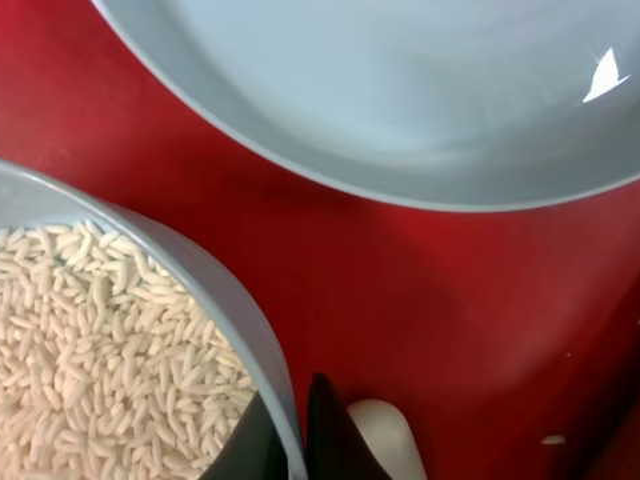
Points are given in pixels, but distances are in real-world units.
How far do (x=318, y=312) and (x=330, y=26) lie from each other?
2.73 inches

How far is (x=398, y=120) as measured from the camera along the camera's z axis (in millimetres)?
103

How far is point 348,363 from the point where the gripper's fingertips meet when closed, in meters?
0.024

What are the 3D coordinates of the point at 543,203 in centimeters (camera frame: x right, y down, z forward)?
(4.6, -0.8, 9.1)

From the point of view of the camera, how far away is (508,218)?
11.4 cm

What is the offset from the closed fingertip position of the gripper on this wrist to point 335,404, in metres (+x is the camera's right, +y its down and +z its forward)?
(0.008, -0.005, -0.019)

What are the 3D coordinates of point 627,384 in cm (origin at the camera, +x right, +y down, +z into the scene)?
(8.6, 4.1, 12.4)

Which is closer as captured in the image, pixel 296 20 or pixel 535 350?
pixel 296 20

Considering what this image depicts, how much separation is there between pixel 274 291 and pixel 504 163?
63mm

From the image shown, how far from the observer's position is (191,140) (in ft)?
0.340

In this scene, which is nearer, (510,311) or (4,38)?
(4,38)

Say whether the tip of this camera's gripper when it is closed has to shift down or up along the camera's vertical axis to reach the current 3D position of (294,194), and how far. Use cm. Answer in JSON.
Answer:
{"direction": "up", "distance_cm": 4.5}

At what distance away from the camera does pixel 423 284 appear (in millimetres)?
114

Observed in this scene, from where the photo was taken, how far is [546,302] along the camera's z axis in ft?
0.388

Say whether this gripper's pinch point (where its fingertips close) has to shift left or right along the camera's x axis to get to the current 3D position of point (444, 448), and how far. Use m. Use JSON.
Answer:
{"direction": "right", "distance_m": 0.040}

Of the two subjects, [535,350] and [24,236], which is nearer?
[24,236]

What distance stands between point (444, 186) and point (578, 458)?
3.66 inches

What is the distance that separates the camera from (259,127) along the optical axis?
0.092 meters

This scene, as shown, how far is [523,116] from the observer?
0.105 meters

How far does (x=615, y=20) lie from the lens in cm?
10.5

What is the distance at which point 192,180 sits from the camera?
10.5 centimetres

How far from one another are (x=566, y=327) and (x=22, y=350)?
0.458ft

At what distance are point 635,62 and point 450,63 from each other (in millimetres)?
44

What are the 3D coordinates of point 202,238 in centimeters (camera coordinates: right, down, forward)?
(-3.0, 0.0, 10.7)

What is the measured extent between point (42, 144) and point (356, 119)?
7.5cm
